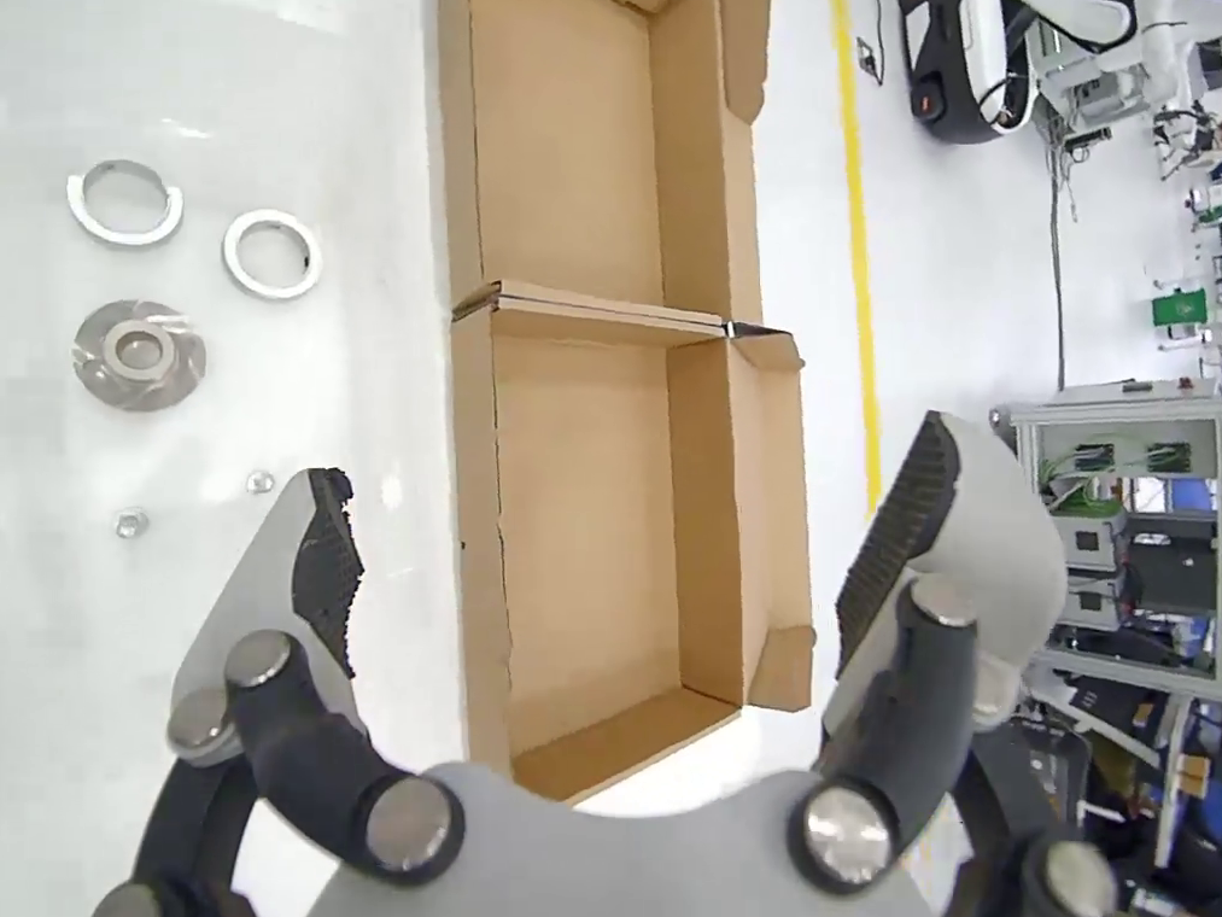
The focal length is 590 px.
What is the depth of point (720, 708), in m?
0.48
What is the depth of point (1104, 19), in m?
1.95
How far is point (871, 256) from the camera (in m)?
2.14
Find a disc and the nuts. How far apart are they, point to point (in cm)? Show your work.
Disc: pixel (142, 356), depth ≈ 28.7 cm
Nuts: pixel (130, 521), depth ≈ 28.9 cm
Offset across the image ≈ 8.4 cm
Depth offset = 28.9 − 28.7 = 0.2 cm
Straight-line distance = √(offset across the image² + depth offset²) = √(8.4² + 0.2²) = 8.4 cm
